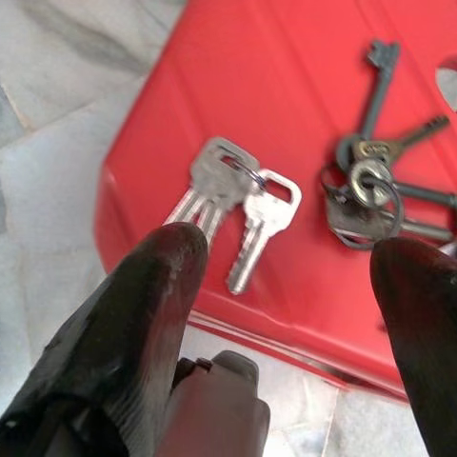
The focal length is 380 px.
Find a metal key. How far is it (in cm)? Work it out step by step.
Pixel: (269, 213)
Edges: (229, 289), (284, 177)
Size in pixels = √((284 − 229)² + (289 − 177)²) = 125 px
True size ≈ 4.8 cm
Distance = focal length × true size ÷ size in pixels = 380 × 4.8 ÷ 125 = 14.6 cm
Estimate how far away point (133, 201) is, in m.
0.14
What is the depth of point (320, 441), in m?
0.54
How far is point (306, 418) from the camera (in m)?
0.55
